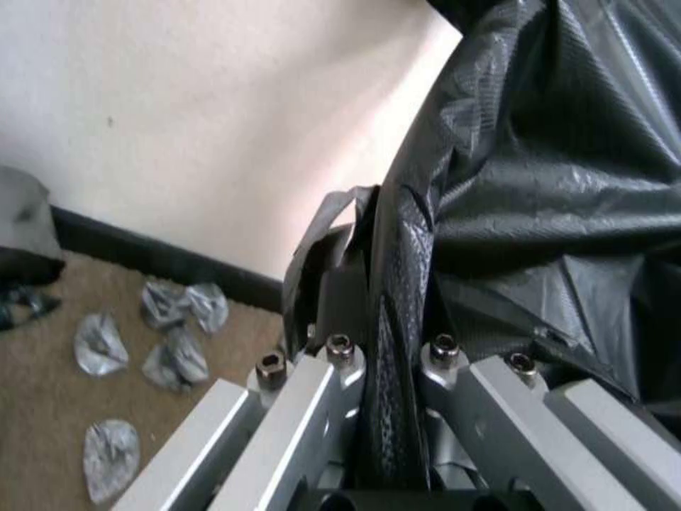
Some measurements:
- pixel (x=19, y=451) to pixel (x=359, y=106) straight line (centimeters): 41.2
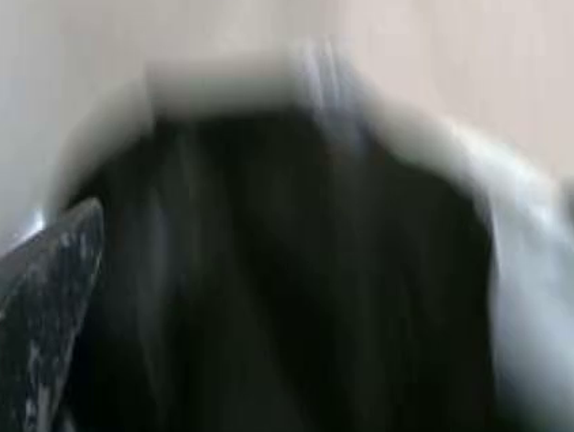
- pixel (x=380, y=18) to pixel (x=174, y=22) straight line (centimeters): 18.9
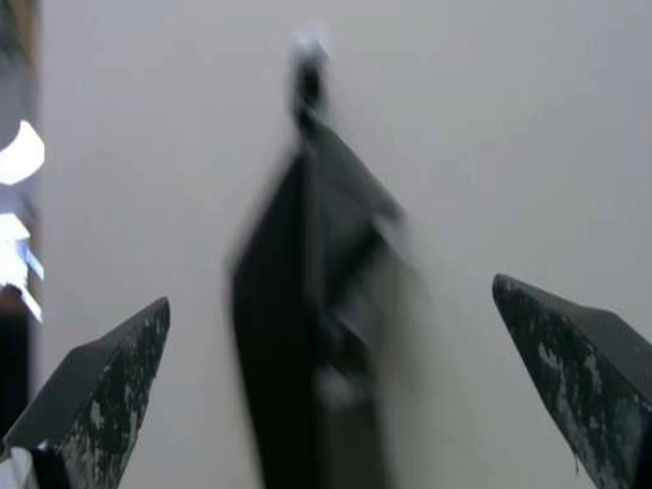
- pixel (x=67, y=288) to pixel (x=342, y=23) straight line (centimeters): 47.7
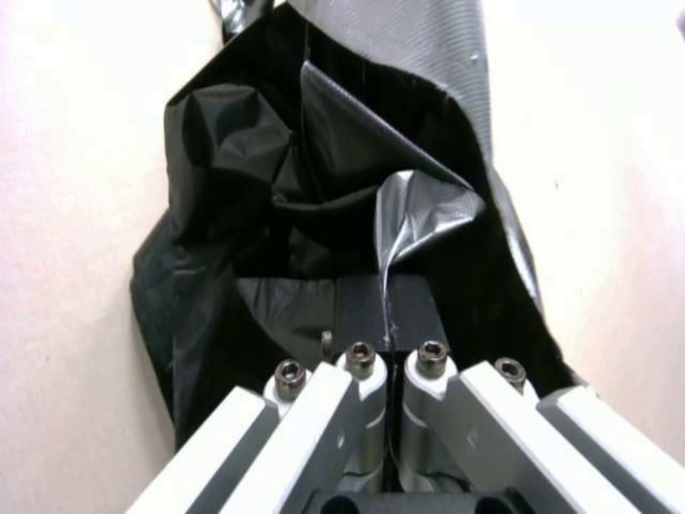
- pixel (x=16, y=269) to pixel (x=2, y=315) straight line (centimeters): 2.2
